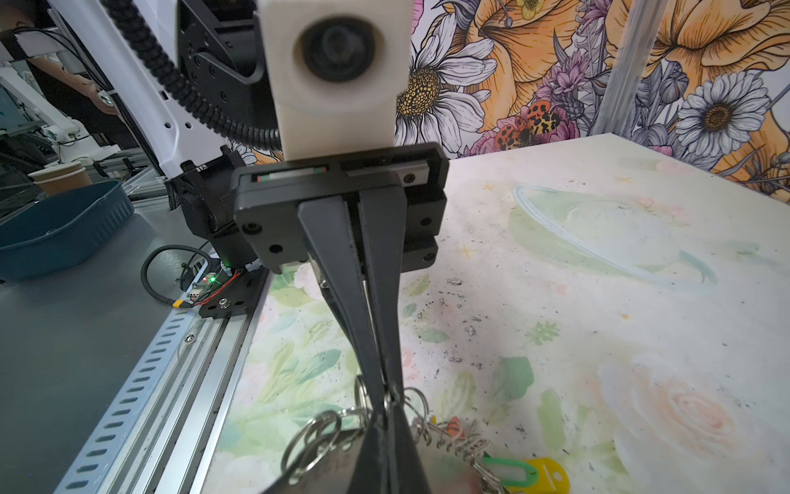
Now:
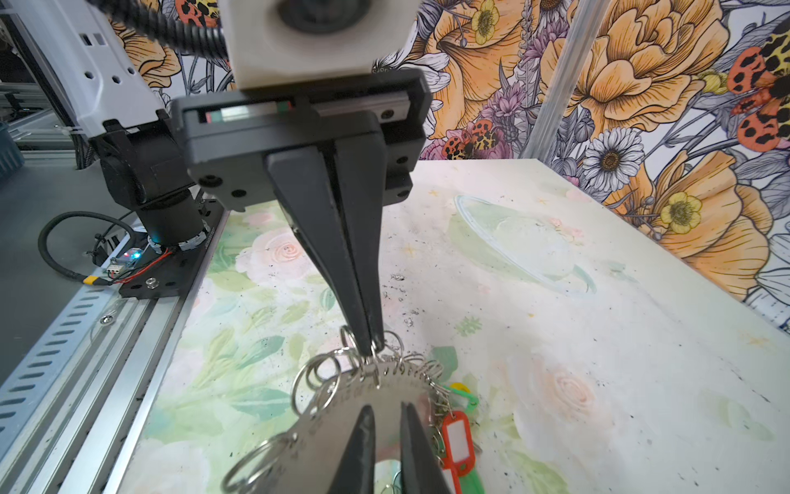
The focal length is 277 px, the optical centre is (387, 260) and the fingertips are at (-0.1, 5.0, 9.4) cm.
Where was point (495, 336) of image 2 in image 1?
[579, 344]
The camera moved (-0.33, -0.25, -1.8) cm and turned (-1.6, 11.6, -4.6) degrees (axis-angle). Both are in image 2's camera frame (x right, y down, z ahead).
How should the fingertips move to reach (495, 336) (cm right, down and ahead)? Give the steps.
Same point in image 1: (579, 344)
Lens distortion: small
Corrected for the turn = (579, 344) rotated by (1.6, -11.6, 4.6) degrees = (498, 339)
Disparity in x = 498 - 495 = 3 px, too small to triangulate
Depth by eye ≈ 31.1 cm
Right of the camera ≈ 12.2 cm
Down from the camera ≈ 8.0 cm
Offset = (right, down, depth) - fingertips = (12.2, 8.0, 31.1) - (-0.1, 5.0, 9.4) = (12.3, 3.0, 21.7) cm
Is that point where the fingertips would close? no
